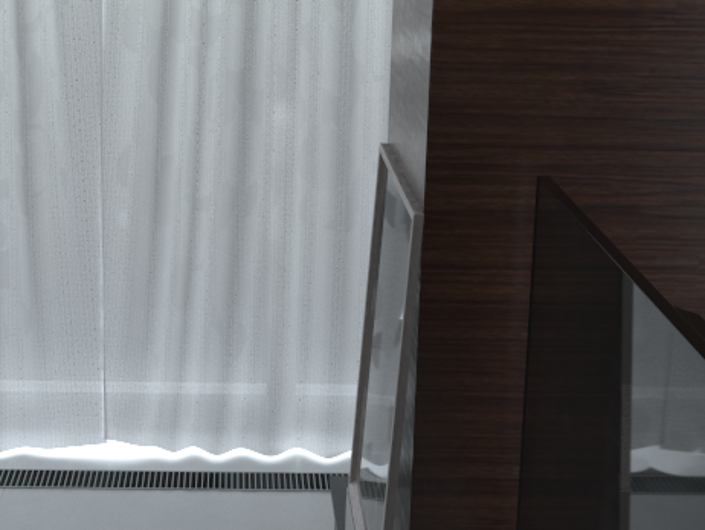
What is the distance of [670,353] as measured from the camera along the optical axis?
140cm

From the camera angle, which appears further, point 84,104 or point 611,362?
point 84,104

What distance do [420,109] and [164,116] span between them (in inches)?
65.2

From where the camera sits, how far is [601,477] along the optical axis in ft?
5.46

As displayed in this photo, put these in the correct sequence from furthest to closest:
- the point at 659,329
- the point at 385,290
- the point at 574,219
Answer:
the point at 385,290, the point at 574,219, the point at 659,329

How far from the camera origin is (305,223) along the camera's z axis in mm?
3853

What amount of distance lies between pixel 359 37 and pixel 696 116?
5.67 feet

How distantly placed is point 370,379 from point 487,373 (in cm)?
45

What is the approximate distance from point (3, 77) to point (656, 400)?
2.62m

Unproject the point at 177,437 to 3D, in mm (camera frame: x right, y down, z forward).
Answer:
(-509, 496, 3968)

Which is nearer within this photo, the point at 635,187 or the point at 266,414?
the point at 635,187

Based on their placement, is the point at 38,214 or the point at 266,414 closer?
the point at 38,214

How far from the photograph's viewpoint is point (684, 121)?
207cm

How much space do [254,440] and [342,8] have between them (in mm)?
1295

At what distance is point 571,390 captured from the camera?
1.80 m

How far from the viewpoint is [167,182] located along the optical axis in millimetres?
3731

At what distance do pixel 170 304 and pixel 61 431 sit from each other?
49 cm

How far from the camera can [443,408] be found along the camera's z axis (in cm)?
218

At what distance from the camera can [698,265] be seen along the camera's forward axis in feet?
7.02

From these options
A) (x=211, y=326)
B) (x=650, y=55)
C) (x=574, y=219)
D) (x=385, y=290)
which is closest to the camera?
(x=574, y=219)

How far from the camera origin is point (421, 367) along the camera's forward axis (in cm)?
215

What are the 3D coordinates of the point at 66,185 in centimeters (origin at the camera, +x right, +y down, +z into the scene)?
(-80, -22, 374)

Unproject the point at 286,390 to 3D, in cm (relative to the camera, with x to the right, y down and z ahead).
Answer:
(-19, 36, 396)
